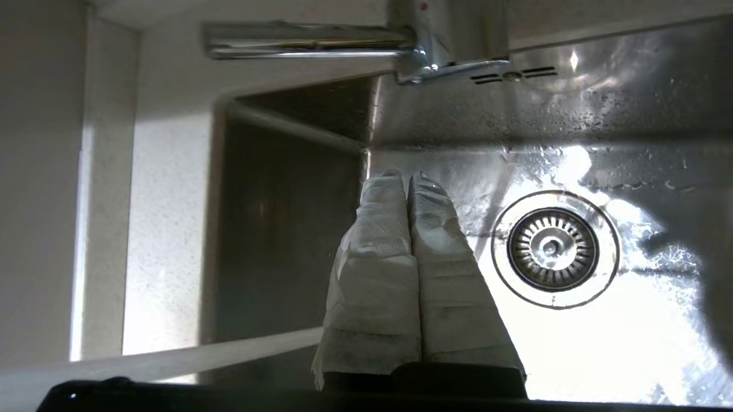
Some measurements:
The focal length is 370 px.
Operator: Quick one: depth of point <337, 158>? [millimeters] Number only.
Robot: 479
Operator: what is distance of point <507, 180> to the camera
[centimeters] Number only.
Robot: 41.1
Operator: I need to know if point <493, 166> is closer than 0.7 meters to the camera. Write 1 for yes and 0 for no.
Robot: 1
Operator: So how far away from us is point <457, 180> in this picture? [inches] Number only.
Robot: 17.5
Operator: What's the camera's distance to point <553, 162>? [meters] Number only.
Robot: 0.394
